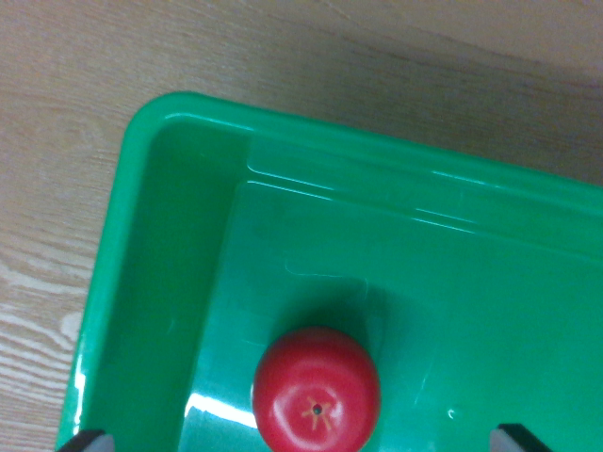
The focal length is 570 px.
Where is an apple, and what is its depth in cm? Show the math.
Pixel: (317, 391)
Endpoints: (252, 389), (379, 389)
Size in the image = 379 − 252 = 127 px
Physical size ≈ 7.0 cm
Distance from the camera = focal length × physical size / size in the image = 570 × 7.0 / 127 = 31.4 cm
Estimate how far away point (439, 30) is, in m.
0.360
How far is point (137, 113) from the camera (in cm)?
23.8
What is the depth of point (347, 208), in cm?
36.7
